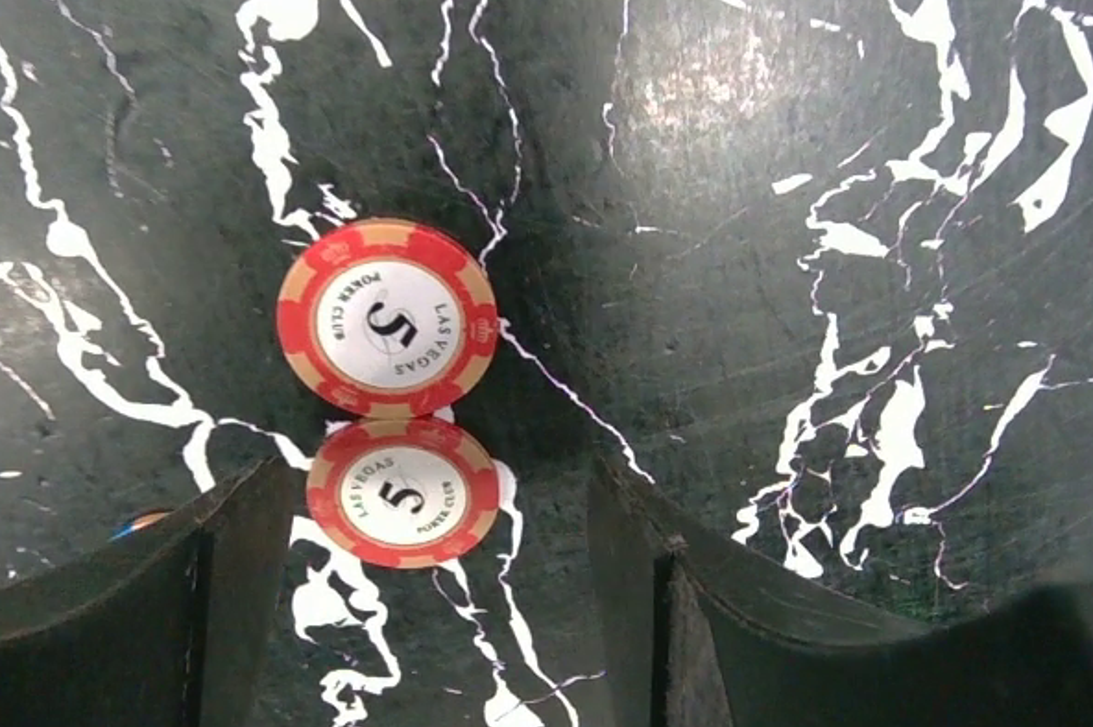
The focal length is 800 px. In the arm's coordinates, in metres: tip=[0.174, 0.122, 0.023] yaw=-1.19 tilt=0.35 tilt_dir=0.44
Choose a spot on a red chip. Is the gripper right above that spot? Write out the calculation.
Red chip: at (405, 491)
Going straight down, the gripper lands at: (436, 441)
Offset right in the image ≈ -0.007 m
Offset up in the image ≈ -0.012 m
Image right, in the arm's axes = (cos(yaw), sin(yaw)) = (cos(-1.19), sin(-1.19)) = (0.372, -0.928)
Image up, in the arm's axes = (-sin(yaw), cos(yaw)) = (0.928, 0.372)
Move = offset right × image right + offset up × image up = -0.007 × (0.372, -0.928) + (-0.012) × (0.928, 0.372) = (-0.014, 0.002) m
Goal = tip + move = (0.174, 0.122) + (-0.014, 0.002) = (0.160, 0.124) m
Length of the move = √((-0.014)² + 0.002²) = 0.014 m
Lined up (within 0.02 m)? 0.014 < 0.02, so yes
